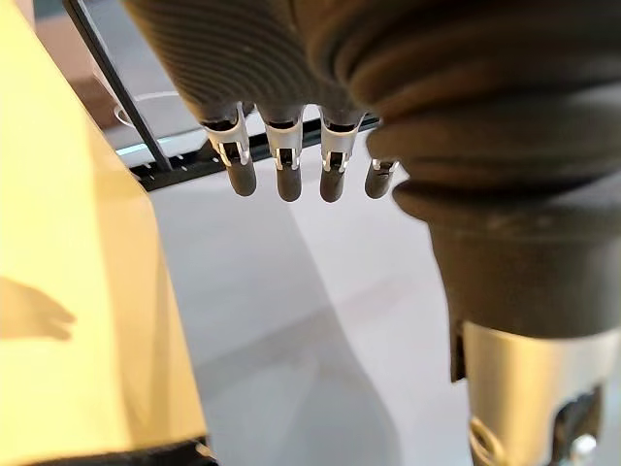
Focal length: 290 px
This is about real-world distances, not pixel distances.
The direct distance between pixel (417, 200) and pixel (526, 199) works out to 2 cm.
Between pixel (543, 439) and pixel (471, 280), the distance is 4 cm.
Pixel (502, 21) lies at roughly 4 cm from the camera.
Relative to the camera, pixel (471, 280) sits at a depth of 6 cm.
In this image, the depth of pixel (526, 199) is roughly 5 cm.
